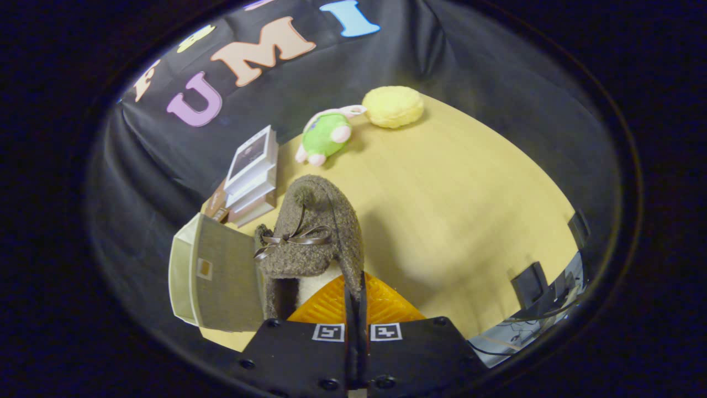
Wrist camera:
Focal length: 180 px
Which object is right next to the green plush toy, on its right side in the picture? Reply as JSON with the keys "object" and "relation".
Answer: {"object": "fluffy yellow round item", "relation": "right of the green plush toy"}
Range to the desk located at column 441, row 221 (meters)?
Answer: Approx. 0.281 m.
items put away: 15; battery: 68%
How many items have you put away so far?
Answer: 15 items
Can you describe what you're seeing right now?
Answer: My gripper is at a grey-brown fabric item with a bow over a yellow tabletop that also holds plush items, a stack of book-like objects and an open box, with colourful letters on a dark cloth behind.
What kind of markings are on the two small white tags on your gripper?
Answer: Black square marker patterns
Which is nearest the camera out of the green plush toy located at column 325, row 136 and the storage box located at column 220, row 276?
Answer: The storage box.
